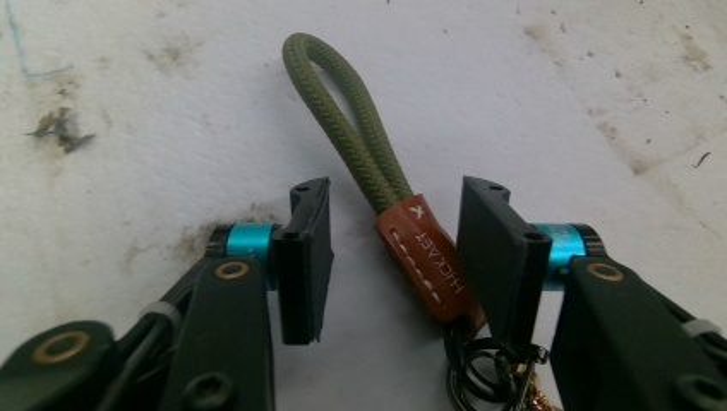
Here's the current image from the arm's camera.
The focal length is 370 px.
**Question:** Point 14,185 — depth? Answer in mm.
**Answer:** 107 millimetres, roughly.

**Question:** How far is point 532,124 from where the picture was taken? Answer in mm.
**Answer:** The depth is 138 millimetres.

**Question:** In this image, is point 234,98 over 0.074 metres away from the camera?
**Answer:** yep

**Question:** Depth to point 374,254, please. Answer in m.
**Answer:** Point 374,254 sits about 0.113 metres away.

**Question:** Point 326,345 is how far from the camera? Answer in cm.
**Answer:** Somewhere near 10.2 centimetres.

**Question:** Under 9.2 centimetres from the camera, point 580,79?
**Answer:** nope

